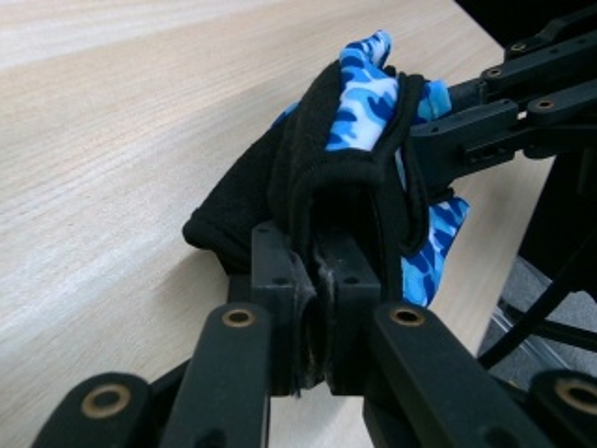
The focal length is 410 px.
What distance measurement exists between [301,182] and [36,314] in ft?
0.24

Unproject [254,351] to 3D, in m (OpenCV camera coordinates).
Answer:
(-0.007, 0.019, 0.061)

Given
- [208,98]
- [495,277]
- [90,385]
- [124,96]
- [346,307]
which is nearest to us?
[90,385]

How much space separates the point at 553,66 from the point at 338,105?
11.8 cm

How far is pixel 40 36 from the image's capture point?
13.8 centimetres

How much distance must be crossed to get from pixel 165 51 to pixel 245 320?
140 millimetres

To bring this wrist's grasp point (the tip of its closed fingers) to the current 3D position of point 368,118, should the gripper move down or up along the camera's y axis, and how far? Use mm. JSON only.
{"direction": "up", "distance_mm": 32}

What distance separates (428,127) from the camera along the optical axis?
0.15 meters

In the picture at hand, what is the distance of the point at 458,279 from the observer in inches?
7.40

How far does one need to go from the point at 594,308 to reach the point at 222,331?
1591 millimetres

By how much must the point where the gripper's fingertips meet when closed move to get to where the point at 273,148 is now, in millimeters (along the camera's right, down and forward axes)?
(-8, -30, 6)

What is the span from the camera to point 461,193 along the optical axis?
0.736ft

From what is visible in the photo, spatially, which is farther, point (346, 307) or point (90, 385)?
point (346, 307)

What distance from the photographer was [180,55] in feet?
0.56

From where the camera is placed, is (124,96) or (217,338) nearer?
(217,338)

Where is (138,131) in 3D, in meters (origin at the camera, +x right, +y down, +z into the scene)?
(-0.057, -0.033, 0.140)

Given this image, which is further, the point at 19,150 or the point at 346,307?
the point at 19,150

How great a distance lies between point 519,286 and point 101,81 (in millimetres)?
1375

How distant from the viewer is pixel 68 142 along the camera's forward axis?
0.12m

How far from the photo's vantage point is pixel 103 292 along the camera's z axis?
0.11m

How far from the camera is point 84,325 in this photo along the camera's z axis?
10.1 cm

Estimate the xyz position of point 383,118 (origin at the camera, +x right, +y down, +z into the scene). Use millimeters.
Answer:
(20, -26, 100)

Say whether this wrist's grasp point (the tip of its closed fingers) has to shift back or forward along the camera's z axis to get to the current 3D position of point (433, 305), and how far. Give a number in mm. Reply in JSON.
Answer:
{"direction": "forward", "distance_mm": 57}

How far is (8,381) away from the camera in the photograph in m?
0.09

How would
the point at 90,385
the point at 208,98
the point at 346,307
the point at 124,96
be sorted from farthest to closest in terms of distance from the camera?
the point at 208,98
the point at 124,96
the point at 346,307
the point at 90,385

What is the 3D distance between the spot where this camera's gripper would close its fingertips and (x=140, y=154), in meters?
0.07

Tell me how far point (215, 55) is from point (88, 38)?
0.177 feet
